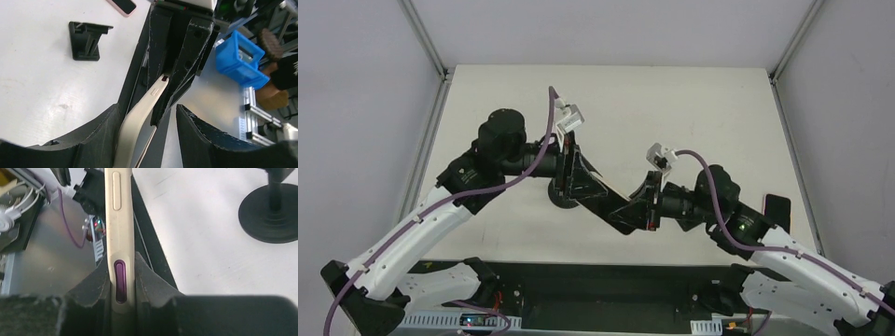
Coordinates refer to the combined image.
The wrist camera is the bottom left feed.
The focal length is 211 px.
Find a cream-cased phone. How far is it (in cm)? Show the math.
Position in the image: (117, 180)
Edges: (106, 206), (132, 206)
Span in pixels = 132 - 106 = 26 px
Physical span ~ 1.2 cm
Depth = focal length * physical span / span in pixels = 211 * 1.2 / 26 = 9.7 cm
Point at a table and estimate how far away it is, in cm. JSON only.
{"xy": [205, 218], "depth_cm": 42.2}
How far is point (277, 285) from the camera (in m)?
0.307
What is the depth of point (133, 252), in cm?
9.3
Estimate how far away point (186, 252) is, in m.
0.410
